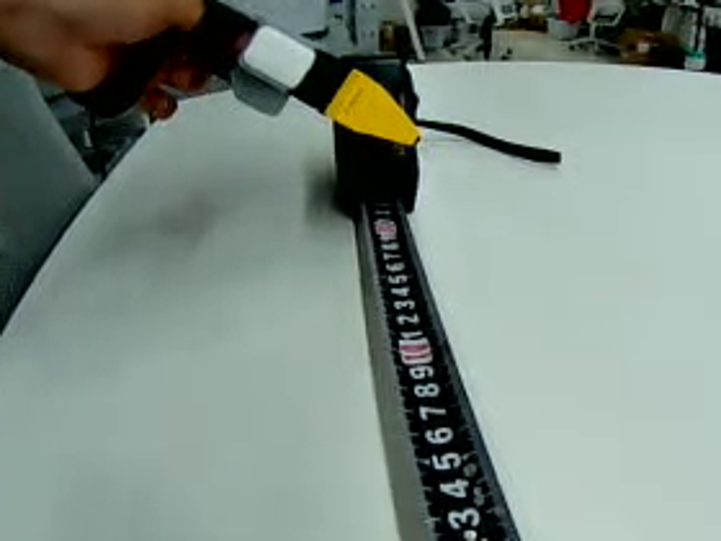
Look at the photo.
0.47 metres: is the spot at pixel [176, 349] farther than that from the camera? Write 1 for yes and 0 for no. 0
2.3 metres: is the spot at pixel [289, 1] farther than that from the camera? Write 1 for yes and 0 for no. 0
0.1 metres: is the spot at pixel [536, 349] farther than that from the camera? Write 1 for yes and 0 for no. 1
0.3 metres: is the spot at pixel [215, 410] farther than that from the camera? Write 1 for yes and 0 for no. 0
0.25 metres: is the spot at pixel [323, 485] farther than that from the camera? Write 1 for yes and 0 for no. 0
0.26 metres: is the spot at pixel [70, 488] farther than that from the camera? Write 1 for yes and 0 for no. 0
